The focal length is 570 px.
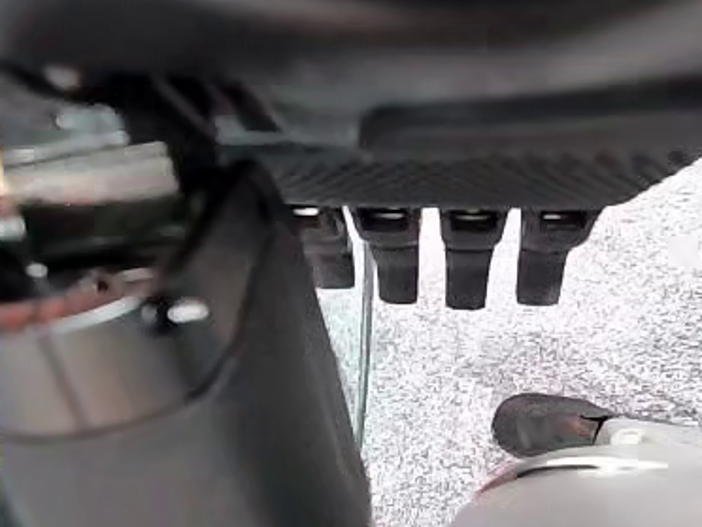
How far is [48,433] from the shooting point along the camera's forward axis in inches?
2.21

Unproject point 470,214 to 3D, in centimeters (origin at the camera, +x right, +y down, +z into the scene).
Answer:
(2.7, -1.1, 12.6)

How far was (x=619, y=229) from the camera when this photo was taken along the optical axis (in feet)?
1.844

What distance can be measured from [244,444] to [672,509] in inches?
4.29

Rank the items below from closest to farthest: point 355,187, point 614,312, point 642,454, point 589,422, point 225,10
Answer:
point 225,10
point 355,187
point 642,454
point 589,422
point 614,312

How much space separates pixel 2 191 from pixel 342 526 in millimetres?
55

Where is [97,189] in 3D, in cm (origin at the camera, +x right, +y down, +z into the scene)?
(-2.4, -0.7, 6.1)

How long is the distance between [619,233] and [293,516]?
0.572 metres

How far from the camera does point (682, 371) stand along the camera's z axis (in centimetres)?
53.4

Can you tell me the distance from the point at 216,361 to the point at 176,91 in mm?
26

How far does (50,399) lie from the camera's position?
5.5cm

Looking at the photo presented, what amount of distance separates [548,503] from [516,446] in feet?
1.363

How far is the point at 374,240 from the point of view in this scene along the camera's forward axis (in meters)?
0.136

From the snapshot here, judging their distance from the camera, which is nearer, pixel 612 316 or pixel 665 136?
pixel 665 136

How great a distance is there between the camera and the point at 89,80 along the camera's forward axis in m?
0.058

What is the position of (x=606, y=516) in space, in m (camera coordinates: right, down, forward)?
(0.059, 0.058, 0.119)

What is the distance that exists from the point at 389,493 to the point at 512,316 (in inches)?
10.34

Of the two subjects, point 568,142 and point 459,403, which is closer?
point 568,142

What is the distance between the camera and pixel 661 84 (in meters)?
0.051

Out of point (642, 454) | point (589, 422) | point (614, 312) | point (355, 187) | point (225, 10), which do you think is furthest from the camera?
point (614, 312)

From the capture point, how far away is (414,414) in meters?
0.644

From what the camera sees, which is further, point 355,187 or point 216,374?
point 355,187

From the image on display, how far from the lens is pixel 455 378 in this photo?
2.051 feet
